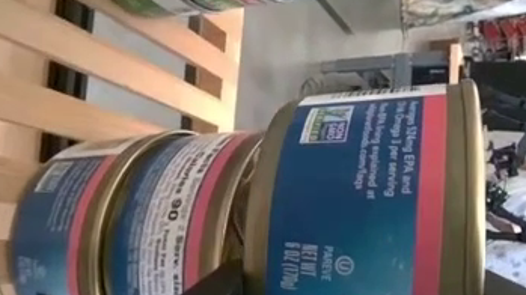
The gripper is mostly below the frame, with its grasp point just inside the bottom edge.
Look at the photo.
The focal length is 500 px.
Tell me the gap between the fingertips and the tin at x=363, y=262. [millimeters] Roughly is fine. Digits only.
21
